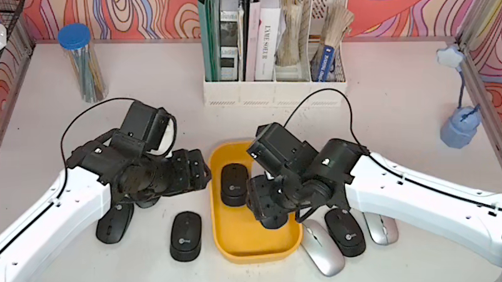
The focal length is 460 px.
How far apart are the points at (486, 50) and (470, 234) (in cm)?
86.3
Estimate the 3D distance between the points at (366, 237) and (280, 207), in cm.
26.7
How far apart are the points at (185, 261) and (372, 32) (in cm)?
78.1
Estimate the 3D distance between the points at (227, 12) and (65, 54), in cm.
35.4
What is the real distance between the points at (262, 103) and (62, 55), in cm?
45.9
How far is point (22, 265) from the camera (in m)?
0.446
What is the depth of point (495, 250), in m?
0.453
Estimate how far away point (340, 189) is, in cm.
55.8
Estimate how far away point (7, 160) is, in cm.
105.1
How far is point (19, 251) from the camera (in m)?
0.458
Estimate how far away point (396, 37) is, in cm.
128.0
